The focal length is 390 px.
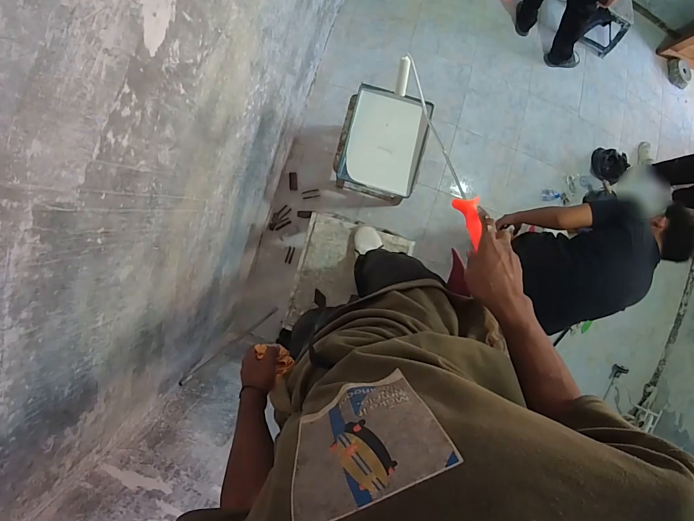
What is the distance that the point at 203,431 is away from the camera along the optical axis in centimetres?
121.2

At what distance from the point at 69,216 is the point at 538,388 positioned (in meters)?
0.728

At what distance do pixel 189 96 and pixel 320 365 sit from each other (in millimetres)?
667

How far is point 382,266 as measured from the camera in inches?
32.06

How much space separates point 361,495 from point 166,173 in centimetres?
80.7

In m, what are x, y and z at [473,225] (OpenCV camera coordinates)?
(0.195, -0.050, 0.574)

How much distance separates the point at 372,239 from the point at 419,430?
1.087 metres

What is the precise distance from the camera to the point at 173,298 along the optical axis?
110.7 cm

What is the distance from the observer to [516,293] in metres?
0.476

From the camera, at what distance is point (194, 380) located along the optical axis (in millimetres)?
1484

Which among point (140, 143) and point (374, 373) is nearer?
point (374, 373)

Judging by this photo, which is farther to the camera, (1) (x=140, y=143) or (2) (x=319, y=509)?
(1) (x=140, y=143)

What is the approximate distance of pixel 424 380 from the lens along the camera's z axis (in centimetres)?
35.4

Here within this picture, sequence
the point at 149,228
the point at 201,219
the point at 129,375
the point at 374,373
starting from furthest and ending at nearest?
the point at 201,219 > the point at 129,375 > the point at 149,228 > the point at 374,373

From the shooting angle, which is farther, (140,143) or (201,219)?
(201,219)

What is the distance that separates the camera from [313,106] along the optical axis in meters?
1.996

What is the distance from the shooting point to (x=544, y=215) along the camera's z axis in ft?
3.796

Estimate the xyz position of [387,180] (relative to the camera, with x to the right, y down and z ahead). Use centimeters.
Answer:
(14.8, -28.3, 137.9)

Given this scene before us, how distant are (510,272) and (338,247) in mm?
919

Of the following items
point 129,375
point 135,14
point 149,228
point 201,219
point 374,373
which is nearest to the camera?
point 374,373

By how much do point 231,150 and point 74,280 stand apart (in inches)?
28.96

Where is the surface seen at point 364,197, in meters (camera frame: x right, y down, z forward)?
(0.095, -0.337, 2.092)

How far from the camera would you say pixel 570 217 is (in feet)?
3.533
